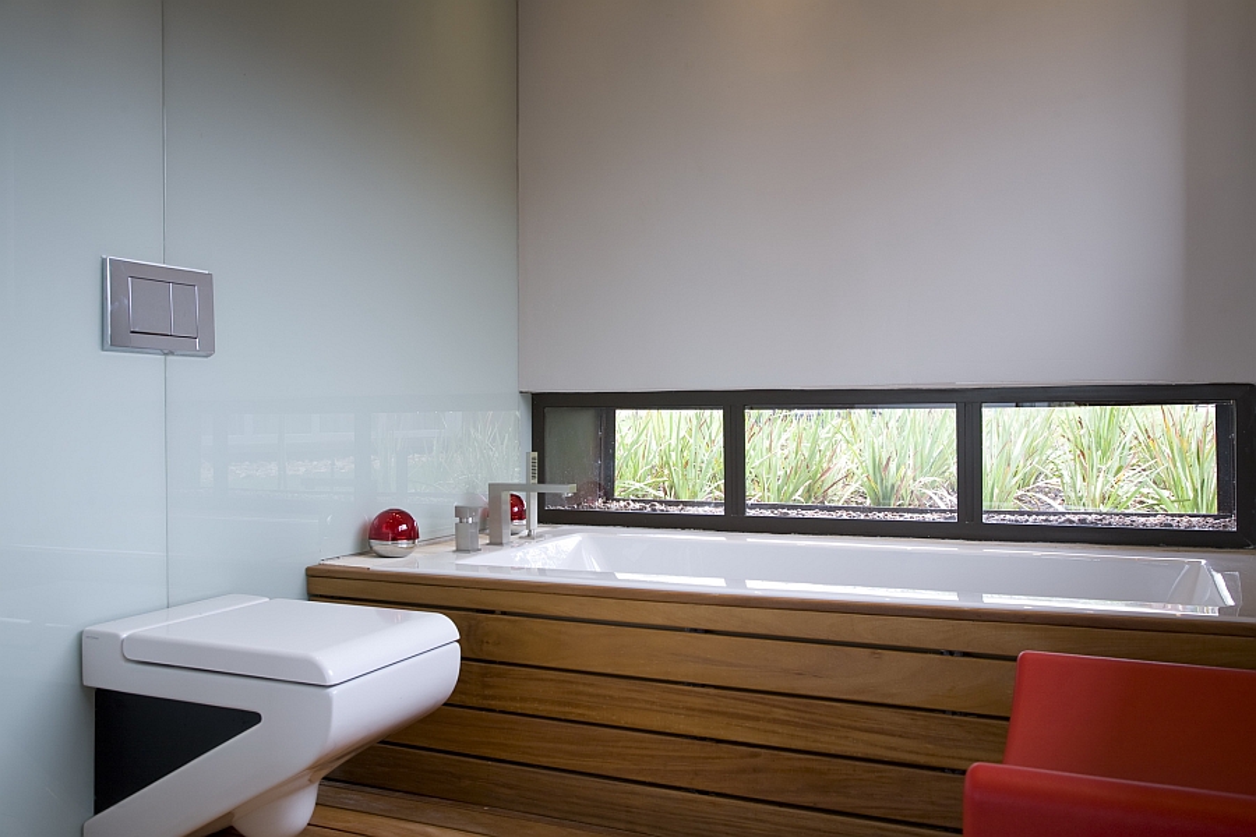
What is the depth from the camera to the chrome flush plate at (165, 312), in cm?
205.9
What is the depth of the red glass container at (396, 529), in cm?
264.8
